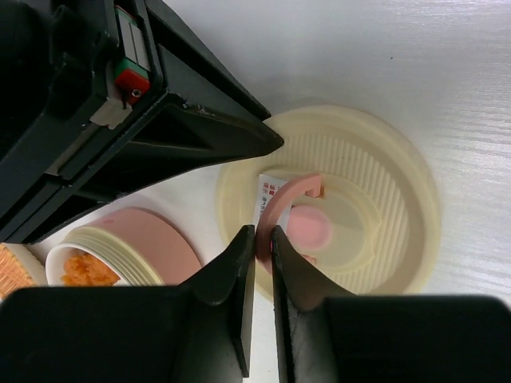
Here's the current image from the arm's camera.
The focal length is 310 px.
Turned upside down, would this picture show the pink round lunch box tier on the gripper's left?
No.
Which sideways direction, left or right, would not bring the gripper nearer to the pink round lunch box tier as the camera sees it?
Right.
